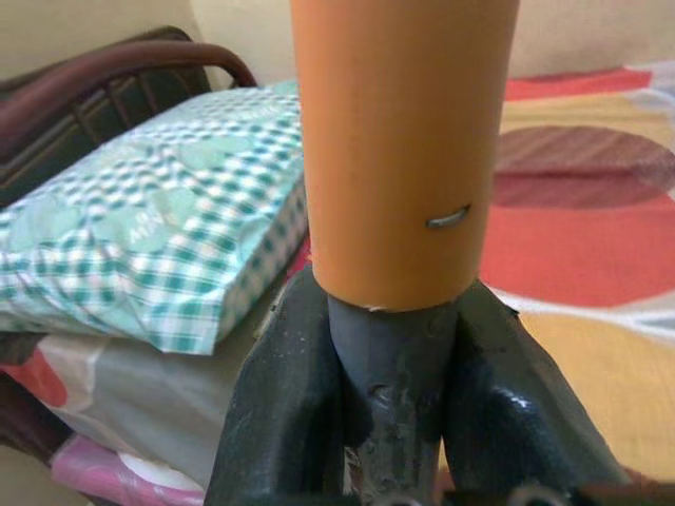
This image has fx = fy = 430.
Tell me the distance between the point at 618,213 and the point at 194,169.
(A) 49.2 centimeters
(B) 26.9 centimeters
A

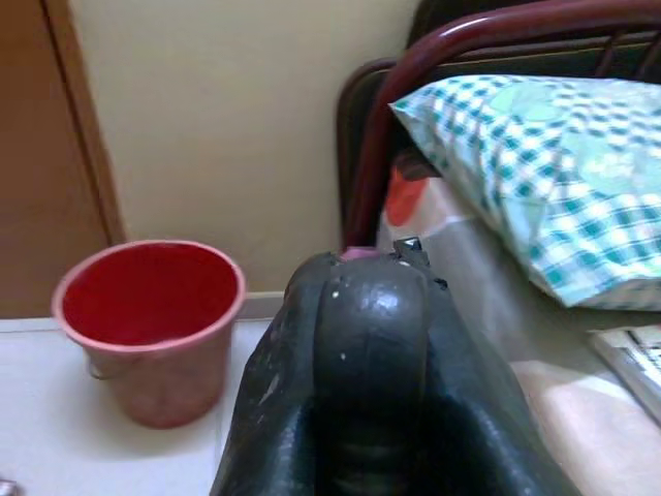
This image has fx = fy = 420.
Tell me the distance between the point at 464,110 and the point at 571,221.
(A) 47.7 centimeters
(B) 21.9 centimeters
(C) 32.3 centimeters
B

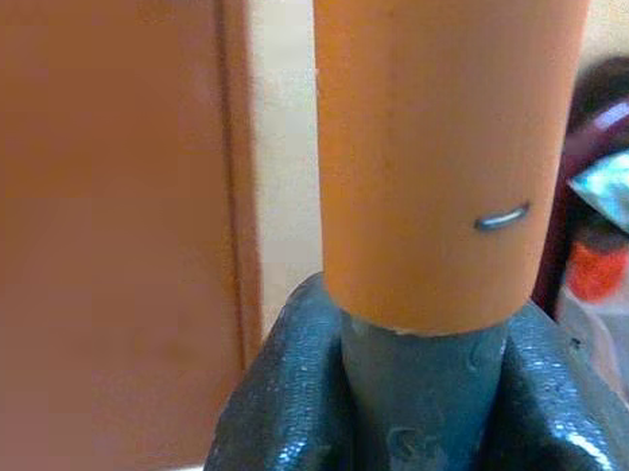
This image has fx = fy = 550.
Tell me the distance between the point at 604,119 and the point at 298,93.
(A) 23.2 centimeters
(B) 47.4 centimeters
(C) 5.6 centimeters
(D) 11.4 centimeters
B

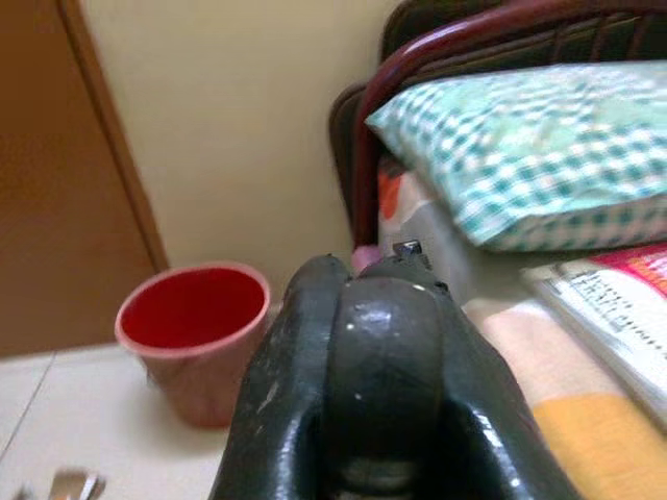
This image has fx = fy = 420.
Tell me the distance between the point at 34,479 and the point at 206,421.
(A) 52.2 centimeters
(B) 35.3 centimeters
B

